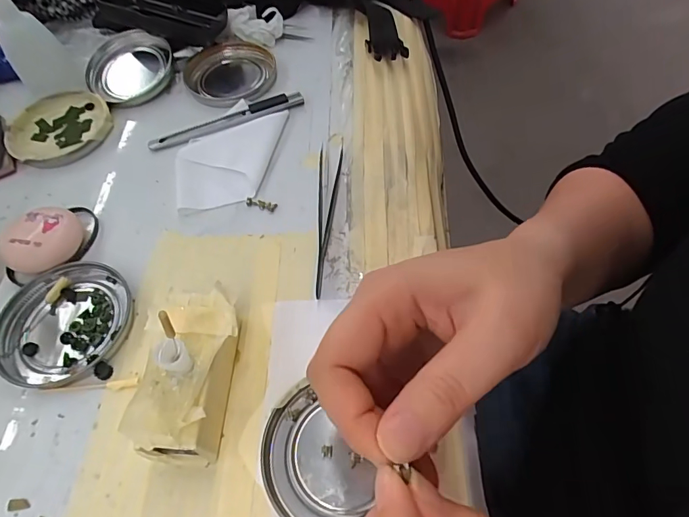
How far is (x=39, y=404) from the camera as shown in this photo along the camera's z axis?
0.25 meters

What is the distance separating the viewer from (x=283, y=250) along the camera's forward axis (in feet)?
0.95

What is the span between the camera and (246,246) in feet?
0.97

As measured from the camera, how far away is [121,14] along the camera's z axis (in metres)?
0.38

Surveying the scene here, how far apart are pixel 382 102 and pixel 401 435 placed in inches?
10.74

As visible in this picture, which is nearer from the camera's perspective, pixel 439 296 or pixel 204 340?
pixel 439 296

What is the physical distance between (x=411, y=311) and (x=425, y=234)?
12.7 centimetres

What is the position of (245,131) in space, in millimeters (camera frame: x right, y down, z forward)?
(-77, -99, 345)

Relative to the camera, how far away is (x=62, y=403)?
0.24 metres

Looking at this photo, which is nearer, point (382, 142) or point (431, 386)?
point (431, 386)

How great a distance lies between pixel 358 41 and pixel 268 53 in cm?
8.2

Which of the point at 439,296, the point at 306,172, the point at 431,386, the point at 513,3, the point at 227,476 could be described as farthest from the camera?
the point at 513,3

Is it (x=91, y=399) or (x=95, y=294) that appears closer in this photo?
(x=91, y=399)

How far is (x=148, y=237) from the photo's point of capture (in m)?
0.30

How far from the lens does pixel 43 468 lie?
22.8 cm

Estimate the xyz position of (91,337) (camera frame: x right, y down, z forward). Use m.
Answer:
(-0.152, 0.047, 0.264)

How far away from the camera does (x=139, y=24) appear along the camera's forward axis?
38.2 centimetres

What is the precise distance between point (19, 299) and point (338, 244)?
0.20m

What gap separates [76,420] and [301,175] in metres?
0.20

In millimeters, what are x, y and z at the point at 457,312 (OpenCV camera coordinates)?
(43, 21, 169)

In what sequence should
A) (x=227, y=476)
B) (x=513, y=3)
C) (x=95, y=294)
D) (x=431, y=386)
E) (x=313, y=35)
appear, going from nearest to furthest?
(x=431, y=386)
(x=227, y=476)
(x=95, y=294)
(x=313, y=35)
(x=513, y=3)

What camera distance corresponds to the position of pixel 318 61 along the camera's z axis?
1.284 feet

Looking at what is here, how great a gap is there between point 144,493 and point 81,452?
0.04 meters
